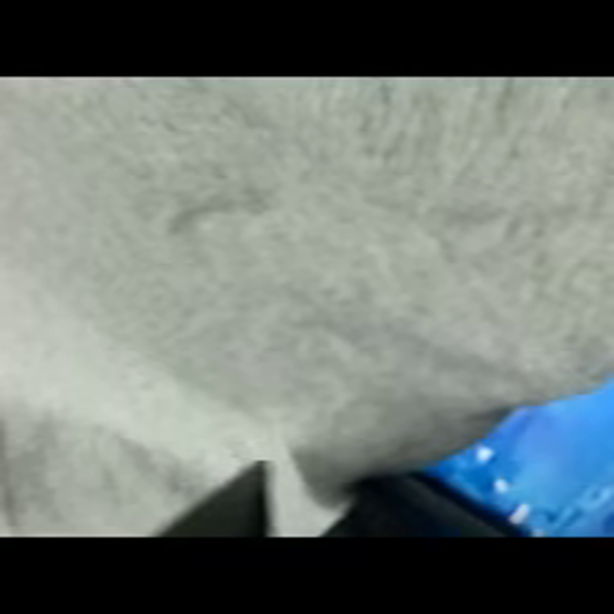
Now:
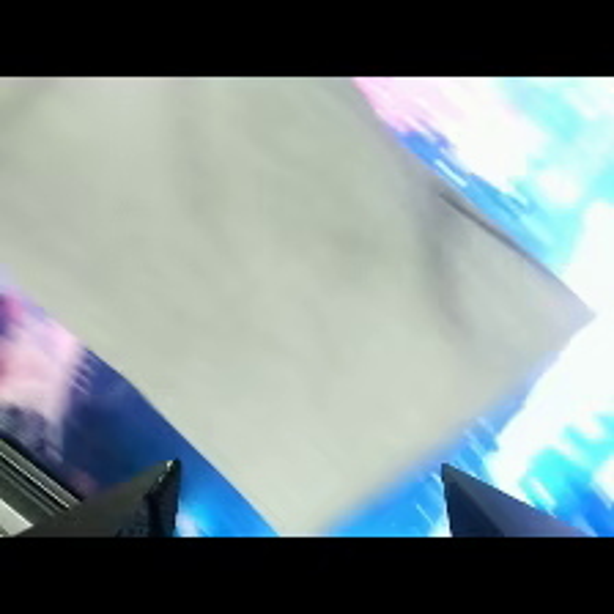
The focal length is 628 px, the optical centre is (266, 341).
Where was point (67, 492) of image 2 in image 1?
out of view
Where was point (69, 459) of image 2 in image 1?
out of view
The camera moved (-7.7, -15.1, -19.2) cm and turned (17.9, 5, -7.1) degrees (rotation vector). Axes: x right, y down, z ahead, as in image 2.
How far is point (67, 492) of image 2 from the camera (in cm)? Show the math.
Match in image 1: out of view, so can't triangulate
Estimated depth ≈ 43.6 cm
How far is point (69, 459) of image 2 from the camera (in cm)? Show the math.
Match in image 1: out of view, so can't triangulate
Estimated depth ≈ 43.4 cm
